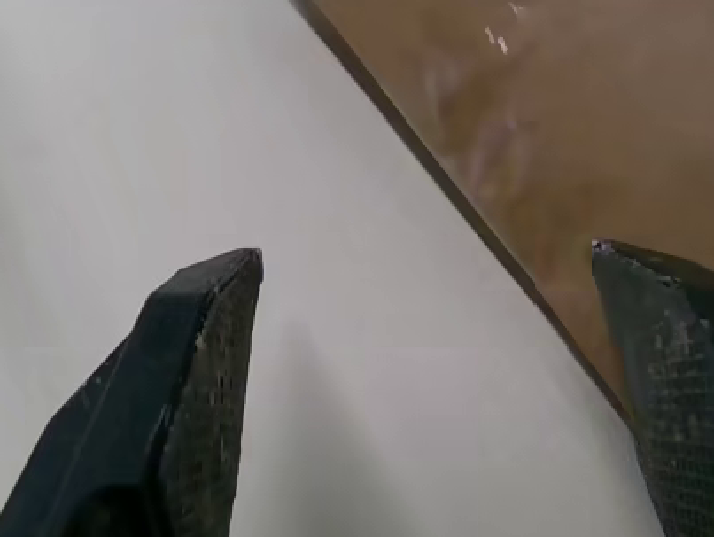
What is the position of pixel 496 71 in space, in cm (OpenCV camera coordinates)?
(2.7, -3.8, 13.4)

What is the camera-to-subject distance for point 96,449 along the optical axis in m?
0.063

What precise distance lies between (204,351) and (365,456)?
0.208 feet

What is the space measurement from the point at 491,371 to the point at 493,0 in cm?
7.3

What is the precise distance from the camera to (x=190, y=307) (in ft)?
0.254

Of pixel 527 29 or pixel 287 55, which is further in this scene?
pixel 287 55

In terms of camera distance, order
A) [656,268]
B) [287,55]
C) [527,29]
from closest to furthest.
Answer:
[656,268] → [527,29] → [287,55]

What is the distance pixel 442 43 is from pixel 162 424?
0.102 metres

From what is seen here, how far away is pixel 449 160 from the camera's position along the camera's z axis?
0.146m

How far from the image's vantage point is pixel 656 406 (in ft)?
0.272

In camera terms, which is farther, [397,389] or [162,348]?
[397,389]

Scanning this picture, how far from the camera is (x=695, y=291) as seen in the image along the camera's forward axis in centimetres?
7.6

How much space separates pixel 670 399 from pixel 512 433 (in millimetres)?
57

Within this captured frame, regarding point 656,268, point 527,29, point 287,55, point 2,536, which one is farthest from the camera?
point 287,55

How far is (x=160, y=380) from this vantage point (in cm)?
6.8

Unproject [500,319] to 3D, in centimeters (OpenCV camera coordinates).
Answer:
(2.9, 1.0, 14.3)

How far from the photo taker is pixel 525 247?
141 millimetres

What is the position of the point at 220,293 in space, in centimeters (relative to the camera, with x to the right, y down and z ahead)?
(-1.6, 0.3, 8.2)

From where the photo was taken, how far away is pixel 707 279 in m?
0.080

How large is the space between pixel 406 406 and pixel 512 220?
0.042m

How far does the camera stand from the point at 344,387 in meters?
0.137

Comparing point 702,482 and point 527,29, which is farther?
point 527,29

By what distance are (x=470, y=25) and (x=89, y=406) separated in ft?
0.340
